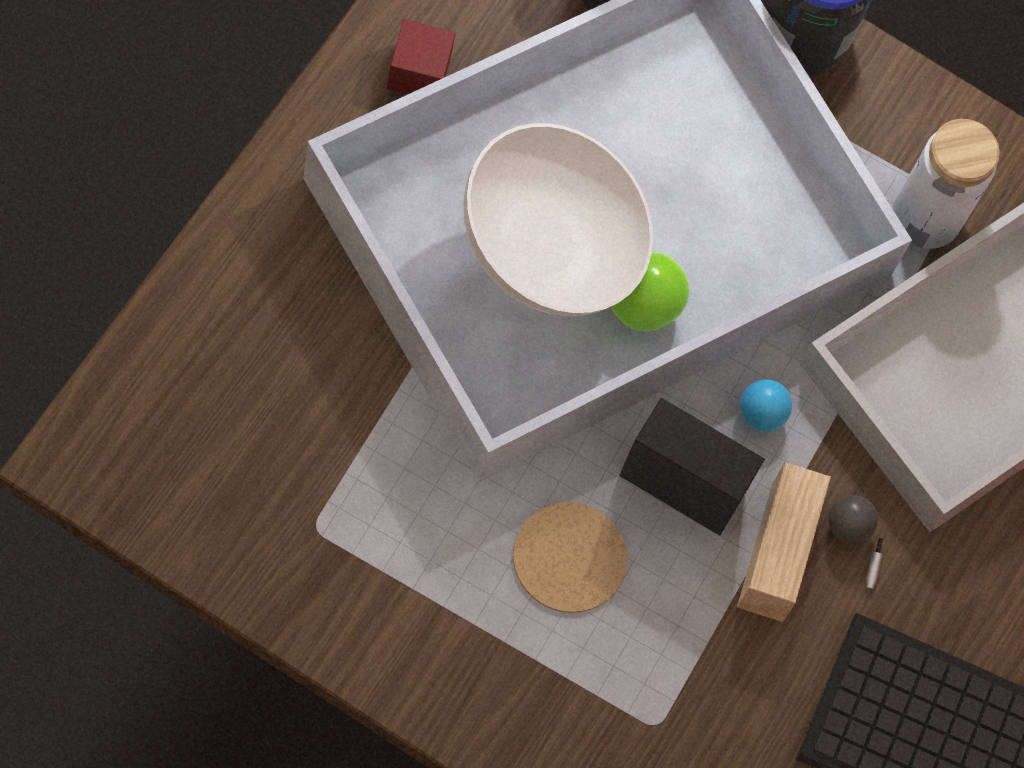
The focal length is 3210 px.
direct distance the block located at x=419, y=57–the ball located at x=853, y=519: 0.53m
the ball located at x=853, y=519 depth value: 2.58m
lens-to-coaster located at x=570, y=557 distance: 2.58m
distance the spot at x=125, y=67 to the coaster located at x=570, y=557: 1.17m
the block located at x=419, y=57 depth estimate: 2.67m
the jar located at x=947, y=182 range from camera: 2.59m
